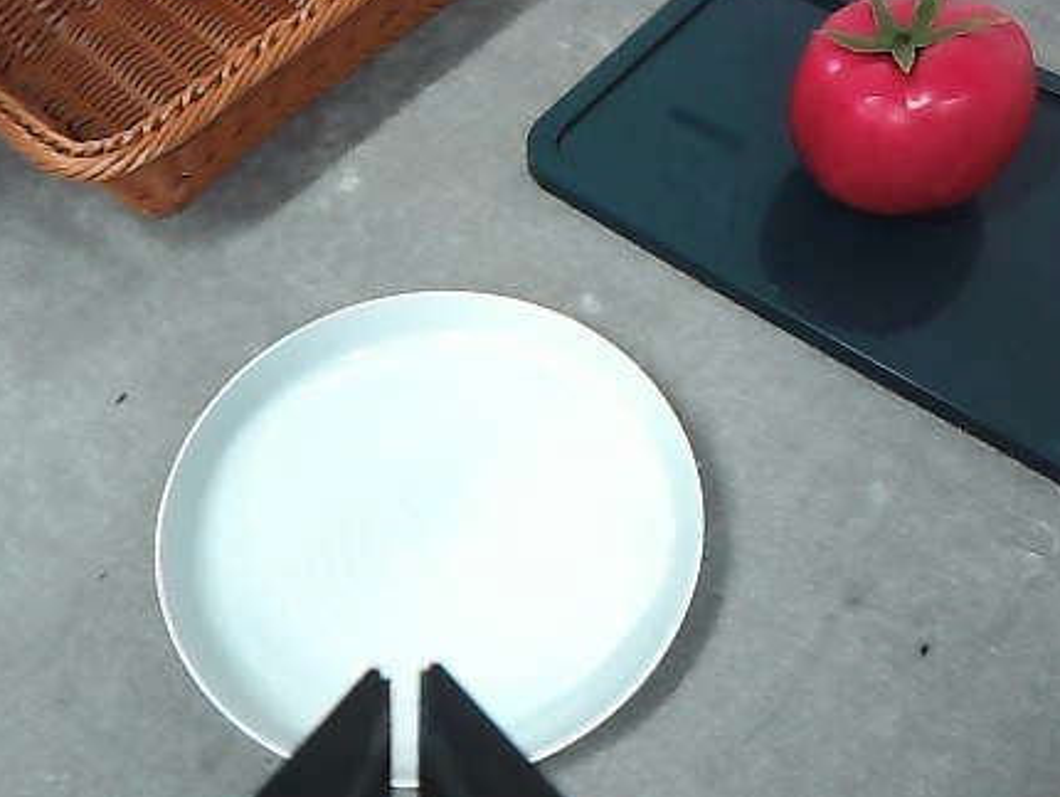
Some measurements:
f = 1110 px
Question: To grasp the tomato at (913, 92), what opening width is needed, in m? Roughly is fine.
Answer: 0.08 metres

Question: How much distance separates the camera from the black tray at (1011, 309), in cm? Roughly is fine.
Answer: 40 centimetres

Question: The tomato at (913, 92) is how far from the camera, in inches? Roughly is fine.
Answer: 15 inches

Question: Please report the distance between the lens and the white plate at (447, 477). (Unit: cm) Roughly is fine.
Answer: 40 centimetres

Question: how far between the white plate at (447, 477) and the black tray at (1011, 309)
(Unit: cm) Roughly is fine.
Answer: 21 centimetres

